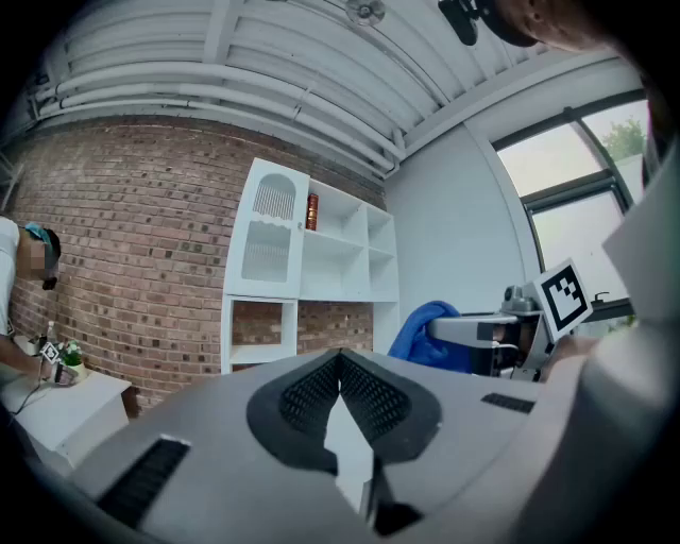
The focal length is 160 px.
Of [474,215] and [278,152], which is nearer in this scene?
[474,215]

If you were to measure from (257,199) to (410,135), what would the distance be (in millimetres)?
1687

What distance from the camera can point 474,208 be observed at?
3.139 ft

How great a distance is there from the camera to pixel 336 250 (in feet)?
3.27

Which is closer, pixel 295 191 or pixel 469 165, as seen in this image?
pixel 295 191

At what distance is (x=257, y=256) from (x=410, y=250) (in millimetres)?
1259

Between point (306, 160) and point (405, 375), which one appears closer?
point (405, 375)

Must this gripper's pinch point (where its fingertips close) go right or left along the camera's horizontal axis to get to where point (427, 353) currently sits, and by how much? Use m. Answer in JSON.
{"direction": "right", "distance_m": 0.100}

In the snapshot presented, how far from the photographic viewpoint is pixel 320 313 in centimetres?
105.7

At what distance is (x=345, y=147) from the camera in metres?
1.28

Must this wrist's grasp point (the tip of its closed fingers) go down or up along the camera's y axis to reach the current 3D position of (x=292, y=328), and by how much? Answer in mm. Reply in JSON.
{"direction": "down", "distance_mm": 198}

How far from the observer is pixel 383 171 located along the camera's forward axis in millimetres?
1487

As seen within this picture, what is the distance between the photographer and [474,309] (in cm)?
91.2

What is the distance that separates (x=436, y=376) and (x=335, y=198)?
1038 mm

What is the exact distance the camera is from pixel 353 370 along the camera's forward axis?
0.09m

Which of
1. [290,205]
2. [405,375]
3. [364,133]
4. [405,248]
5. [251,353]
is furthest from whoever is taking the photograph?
[405,248]

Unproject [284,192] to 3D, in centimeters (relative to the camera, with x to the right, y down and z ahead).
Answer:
(-26.6, -37.7, 71.0)

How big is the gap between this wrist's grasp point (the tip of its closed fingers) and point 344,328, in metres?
1.10

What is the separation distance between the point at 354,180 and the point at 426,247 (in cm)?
94.6

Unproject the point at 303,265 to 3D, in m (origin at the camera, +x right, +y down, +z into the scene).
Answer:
(-0.221, -0.035, 0.970)

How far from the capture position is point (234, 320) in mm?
767

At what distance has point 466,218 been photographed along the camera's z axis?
100.5 centimetres

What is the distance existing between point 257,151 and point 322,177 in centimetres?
56.4

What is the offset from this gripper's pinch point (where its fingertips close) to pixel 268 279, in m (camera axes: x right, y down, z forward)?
(-0.294, -0.016, 0.505)

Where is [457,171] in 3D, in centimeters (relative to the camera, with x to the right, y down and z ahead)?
(100.3, -84.4, 105.3)

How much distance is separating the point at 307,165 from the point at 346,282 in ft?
3.37

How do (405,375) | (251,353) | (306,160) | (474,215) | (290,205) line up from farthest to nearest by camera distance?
(306,160) > (474,215) > (290,205) > (251,353) > (405,375)
